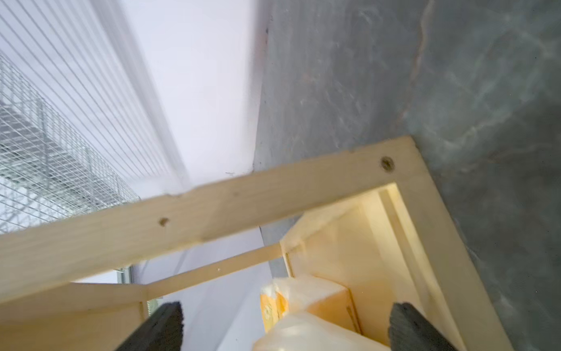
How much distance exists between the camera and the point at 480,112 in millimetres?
92

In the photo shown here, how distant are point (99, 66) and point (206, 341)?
0.659 meters

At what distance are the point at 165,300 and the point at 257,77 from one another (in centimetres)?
62.6

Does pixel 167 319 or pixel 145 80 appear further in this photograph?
pixel 145 80

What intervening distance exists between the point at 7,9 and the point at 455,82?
1.211ft

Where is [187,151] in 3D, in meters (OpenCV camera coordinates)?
(-0.200, -0.049, 0.584)

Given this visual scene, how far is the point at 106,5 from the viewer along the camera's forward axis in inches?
10.35

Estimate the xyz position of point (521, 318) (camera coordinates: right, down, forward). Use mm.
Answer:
(84, 47, 96)

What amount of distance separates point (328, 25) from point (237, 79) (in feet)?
0.838

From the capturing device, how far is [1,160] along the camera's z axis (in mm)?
390

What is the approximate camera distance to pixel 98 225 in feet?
0.306

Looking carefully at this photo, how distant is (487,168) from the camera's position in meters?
0.094

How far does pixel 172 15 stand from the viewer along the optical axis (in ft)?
0.948

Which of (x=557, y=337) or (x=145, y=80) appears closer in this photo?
(x=557, y=337)

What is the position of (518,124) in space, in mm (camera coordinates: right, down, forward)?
(73, -15, 82)

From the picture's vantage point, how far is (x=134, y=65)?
340mm

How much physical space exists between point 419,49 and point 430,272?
0.083 metres

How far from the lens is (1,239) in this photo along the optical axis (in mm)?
88

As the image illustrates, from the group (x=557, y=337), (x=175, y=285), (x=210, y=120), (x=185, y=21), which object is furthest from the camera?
(x=210, y=120)

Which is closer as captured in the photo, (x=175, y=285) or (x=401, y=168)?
(x=401, y=168)

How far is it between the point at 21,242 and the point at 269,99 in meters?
0.281

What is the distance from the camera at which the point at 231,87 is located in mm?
415

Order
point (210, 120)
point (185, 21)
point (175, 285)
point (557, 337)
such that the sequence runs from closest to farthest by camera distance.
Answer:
point (557, 337), point (185, 21), point (175, 285), point (210, 120)
